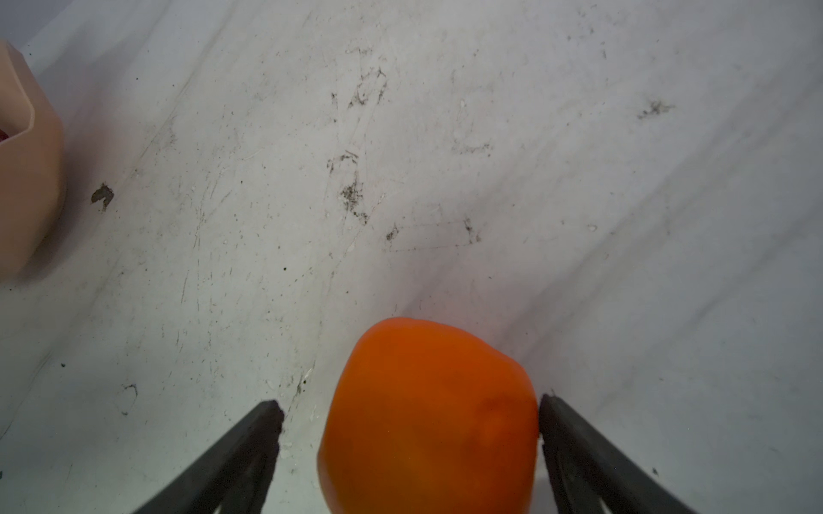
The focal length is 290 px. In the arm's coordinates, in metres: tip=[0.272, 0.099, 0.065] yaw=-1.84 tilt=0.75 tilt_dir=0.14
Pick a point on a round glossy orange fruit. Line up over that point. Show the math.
Round glossy orange fruit: pixel (428, 418)
Where the gripper would land: (403, 412)
Offset right in the image ≈ 0.012 m
Offset up in the image ≈ 0.003 m
Image right, in the arm's axes = (cos(yaw), sin(yaw)) = (cos(-1.84), sin(-1.84)) = (-0.266, -0.964)
Image up, in the arm's axes = (-sin(yaw), cos(yaw)) = (0.964, -0.266)
Move = offset right × image right + offset up × image up = 0.012 × (-0.266, -0.964) + 0.003 × (0.964, -0.266) = (0.000, -0.012) m
Target = tip + move = (0.272, 0.099) + (0.000, -0.012) = (0.272, 0.087) m
Length of the move = √(0.000² + (-0.012)²) = 0.012 m
Lined up before moving (within 0.02 m)? 0.012 < 0.02, so yes
